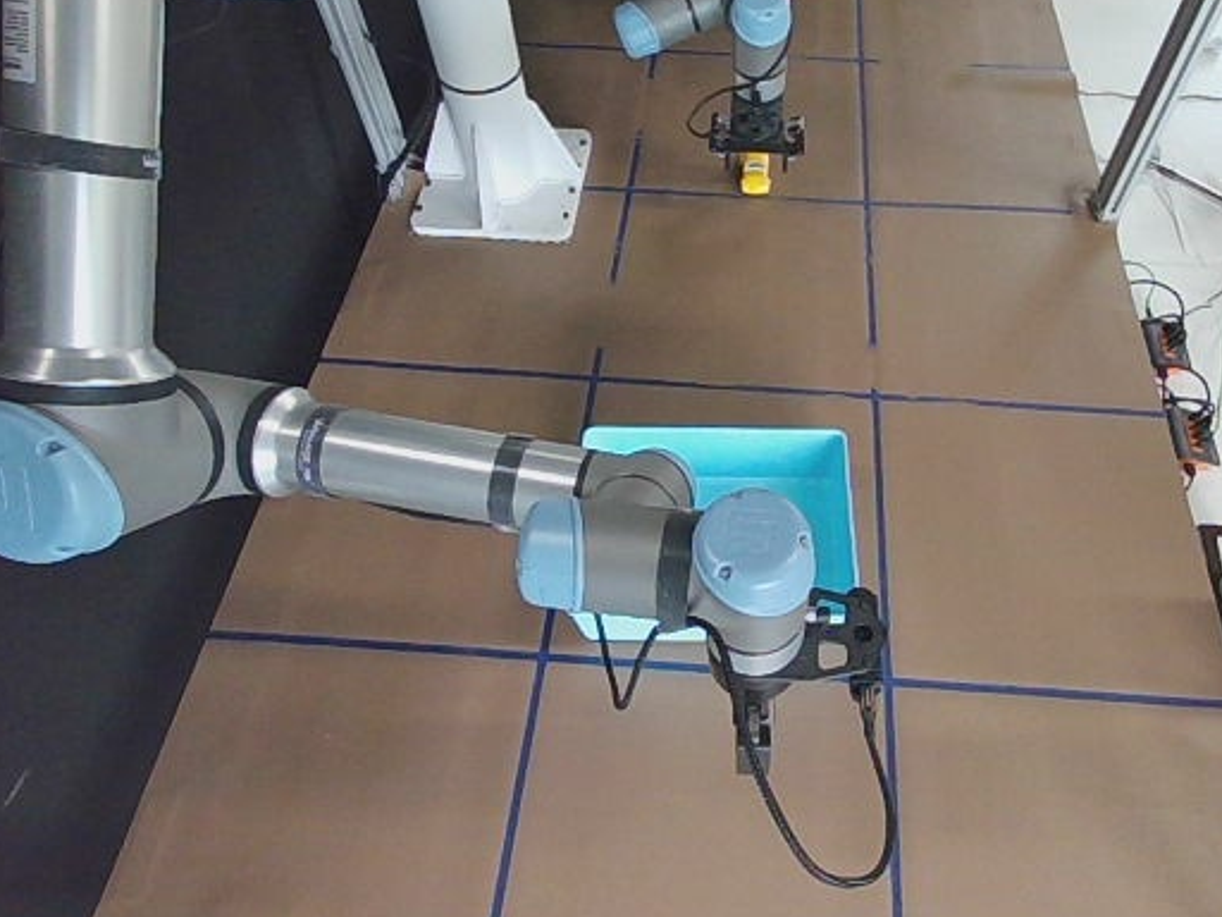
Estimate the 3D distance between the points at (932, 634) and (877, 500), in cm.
18.6
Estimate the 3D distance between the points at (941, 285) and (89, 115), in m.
1.098
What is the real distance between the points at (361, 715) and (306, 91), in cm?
94.4
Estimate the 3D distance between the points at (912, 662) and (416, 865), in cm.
57.4
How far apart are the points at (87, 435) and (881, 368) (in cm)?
95.2
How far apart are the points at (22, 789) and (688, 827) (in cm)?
67.8
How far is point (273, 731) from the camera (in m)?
0.978
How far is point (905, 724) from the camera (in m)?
0.979
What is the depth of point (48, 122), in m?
0.547
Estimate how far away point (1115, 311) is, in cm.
132.9
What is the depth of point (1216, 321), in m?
1.452
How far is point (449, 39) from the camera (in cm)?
121.2
